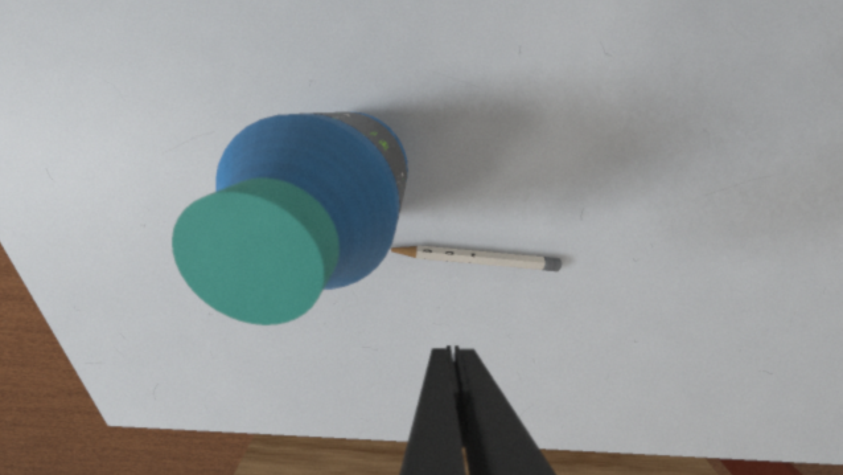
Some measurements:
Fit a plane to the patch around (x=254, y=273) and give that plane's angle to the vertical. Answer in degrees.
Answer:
90
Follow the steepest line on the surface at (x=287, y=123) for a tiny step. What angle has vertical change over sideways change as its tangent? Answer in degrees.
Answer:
58
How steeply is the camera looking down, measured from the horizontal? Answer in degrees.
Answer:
68
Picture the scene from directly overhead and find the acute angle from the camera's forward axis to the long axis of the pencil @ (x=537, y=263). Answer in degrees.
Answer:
85
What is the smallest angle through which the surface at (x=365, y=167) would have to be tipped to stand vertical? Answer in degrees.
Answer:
32
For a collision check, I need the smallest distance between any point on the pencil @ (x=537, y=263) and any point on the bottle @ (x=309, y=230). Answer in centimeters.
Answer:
1.9
